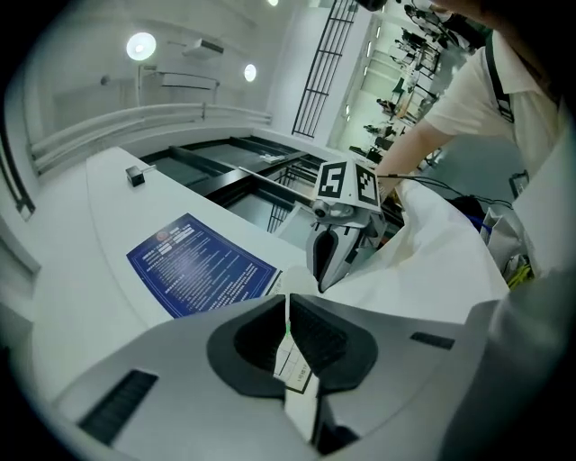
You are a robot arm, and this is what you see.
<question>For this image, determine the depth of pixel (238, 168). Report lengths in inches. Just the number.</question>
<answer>61.0</answer>
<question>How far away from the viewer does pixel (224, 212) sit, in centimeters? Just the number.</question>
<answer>58.7</answer>
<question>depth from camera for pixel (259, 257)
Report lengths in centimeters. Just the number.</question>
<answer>46.5</answer>
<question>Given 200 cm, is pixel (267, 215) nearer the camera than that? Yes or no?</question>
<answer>Yes.</answer>
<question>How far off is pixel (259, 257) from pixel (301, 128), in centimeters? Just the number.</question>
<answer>512.1</answer>
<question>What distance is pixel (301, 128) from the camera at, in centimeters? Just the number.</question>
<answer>409.7</answer>
